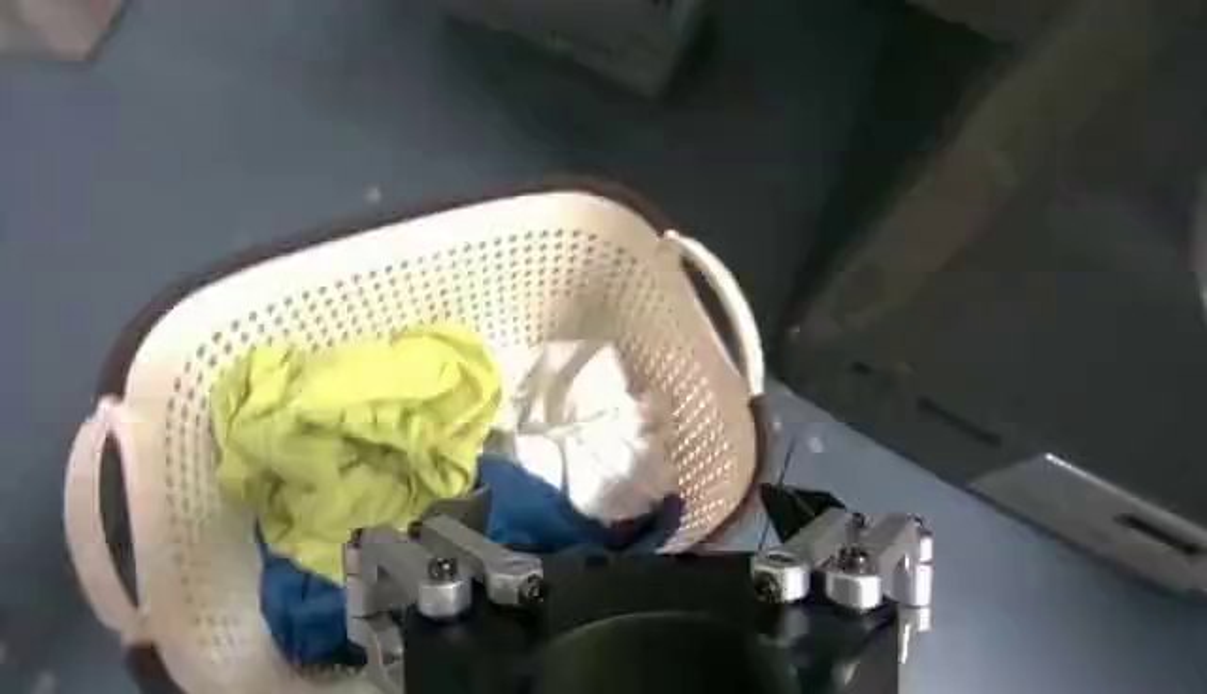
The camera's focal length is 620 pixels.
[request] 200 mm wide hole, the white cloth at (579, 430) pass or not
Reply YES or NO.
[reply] YES
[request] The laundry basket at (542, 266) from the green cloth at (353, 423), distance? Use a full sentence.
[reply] The 3D distance between the laundry basket at (542, 266) and the green cloth at (353, 423) comes to 199 mm.
